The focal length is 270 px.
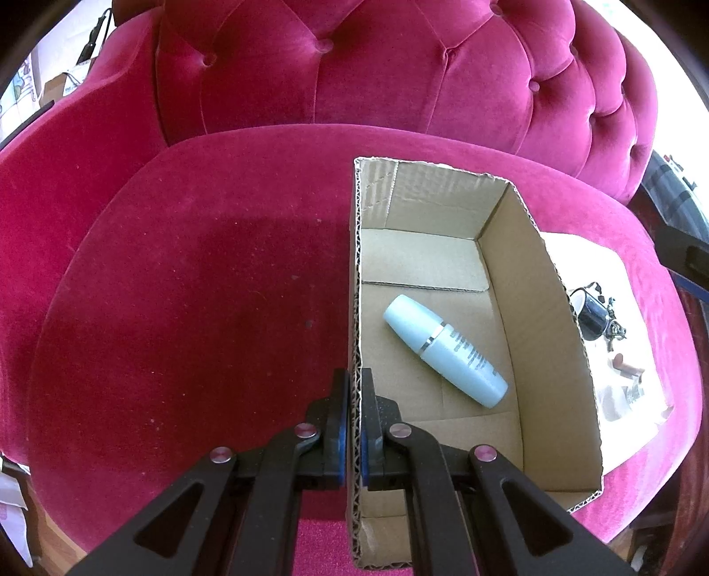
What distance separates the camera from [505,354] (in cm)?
16.2

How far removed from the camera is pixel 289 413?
0.136m

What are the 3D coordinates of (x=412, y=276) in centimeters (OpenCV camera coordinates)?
(4.2, -2.1, 18.6)

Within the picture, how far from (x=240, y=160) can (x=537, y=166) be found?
0.457 m

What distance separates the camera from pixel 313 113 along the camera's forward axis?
1.098 feet

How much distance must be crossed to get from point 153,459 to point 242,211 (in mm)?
205

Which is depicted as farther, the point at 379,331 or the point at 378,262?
the point at 378,262

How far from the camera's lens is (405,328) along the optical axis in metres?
0.149

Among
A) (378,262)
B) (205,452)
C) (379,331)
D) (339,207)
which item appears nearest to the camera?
(205,452)

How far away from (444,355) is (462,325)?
4.3 centimetres

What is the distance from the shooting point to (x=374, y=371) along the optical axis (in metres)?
0.152

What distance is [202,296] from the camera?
169 mm

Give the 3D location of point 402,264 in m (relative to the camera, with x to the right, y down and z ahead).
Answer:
(0.035, -0.031, 0.190)

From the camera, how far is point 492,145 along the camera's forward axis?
1.191 feet

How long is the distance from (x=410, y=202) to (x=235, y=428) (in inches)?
7.28

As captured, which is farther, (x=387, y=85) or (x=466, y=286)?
(x=387, y=85)

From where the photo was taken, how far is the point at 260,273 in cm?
18.2
